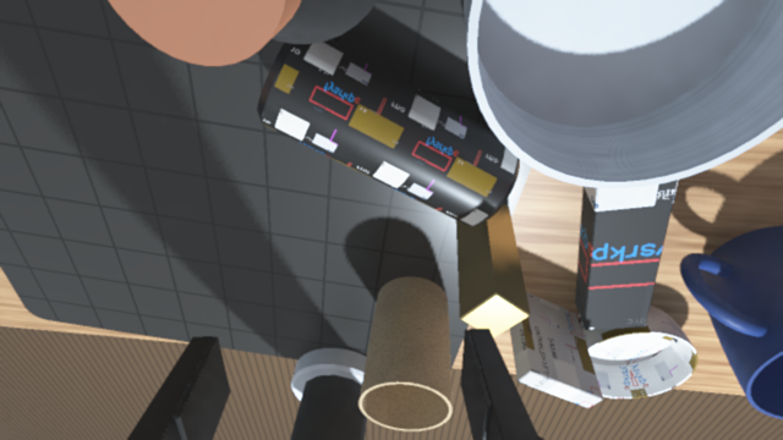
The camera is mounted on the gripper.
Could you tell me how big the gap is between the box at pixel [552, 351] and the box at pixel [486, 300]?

2.6 in

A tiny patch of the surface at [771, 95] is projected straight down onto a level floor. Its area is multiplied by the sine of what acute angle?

0°

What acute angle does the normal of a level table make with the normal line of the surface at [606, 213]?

0°

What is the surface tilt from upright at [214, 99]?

90°

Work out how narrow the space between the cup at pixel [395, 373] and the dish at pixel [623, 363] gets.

4.0 in

